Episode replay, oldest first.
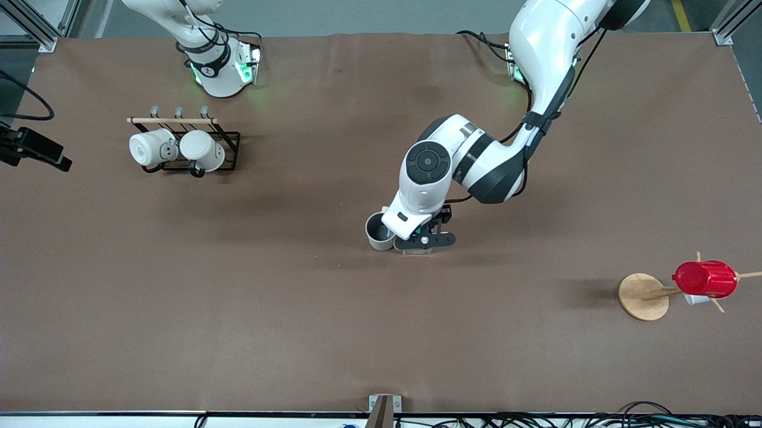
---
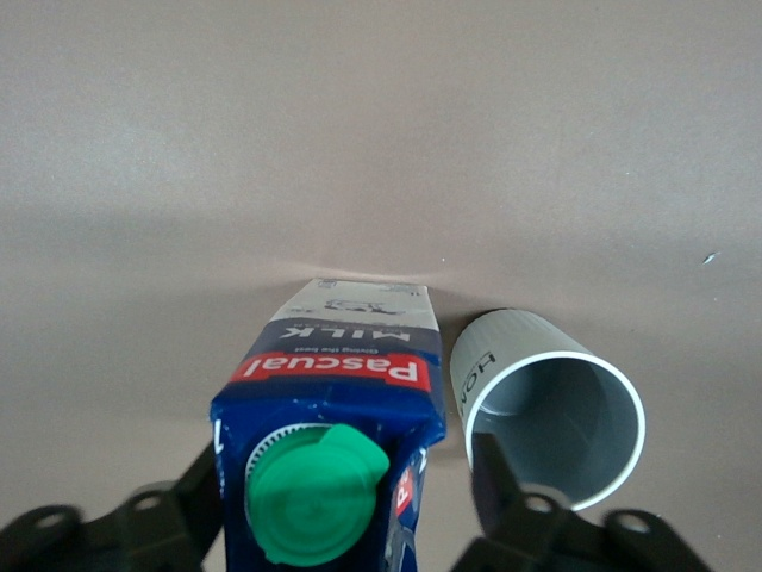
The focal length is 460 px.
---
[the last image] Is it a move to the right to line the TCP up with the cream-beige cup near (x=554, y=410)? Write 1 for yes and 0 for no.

1

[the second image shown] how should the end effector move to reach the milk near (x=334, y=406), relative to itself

Move the gripper 2 mm to the left, 38 mm up and 47 mm back.

